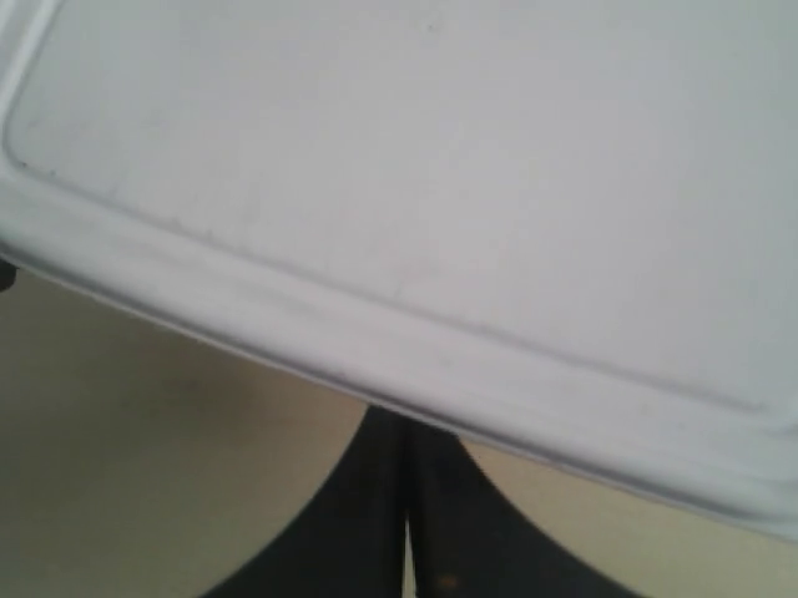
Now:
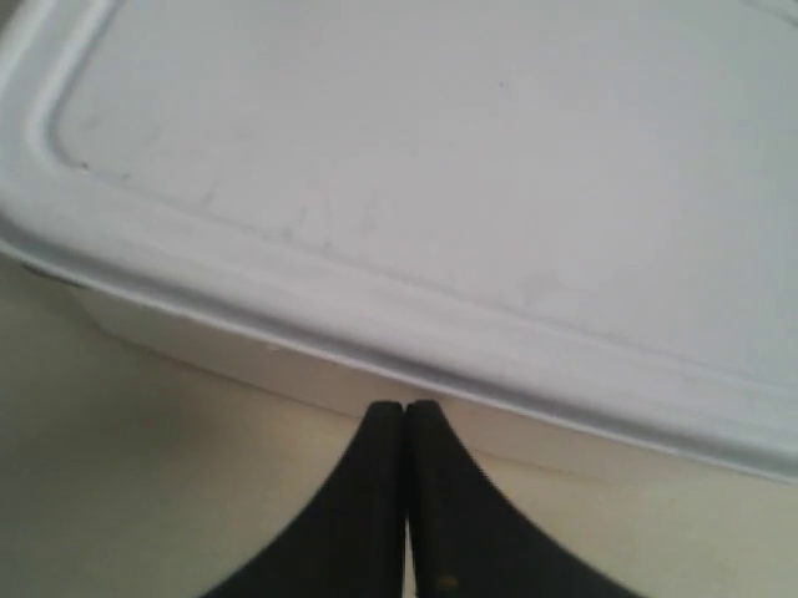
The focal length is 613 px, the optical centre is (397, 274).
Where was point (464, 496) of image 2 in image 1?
on the gripper
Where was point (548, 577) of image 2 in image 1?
on the gripper
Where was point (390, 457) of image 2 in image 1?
on the gripper
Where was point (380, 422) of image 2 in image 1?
on the gripper
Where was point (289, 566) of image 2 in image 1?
on the gripper
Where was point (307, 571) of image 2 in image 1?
on the gripper
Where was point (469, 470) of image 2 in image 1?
on the gripper
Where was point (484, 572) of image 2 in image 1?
on the gripper
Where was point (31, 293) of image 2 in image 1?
out of view
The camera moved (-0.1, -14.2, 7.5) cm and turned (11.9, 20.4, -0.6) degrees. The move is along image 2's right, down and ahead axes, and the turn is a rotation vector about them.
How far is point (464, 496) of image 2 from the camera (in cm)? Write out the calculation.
Match in image 1: it moves with the camera, so can't triangulate
Depth by eye ≈ 8.2 cm
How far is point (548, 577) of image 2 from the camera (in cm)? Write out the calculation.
Match in image 1: it moves with the camera, so can't triangulate
Depth by eye ≈ 6.3 cm
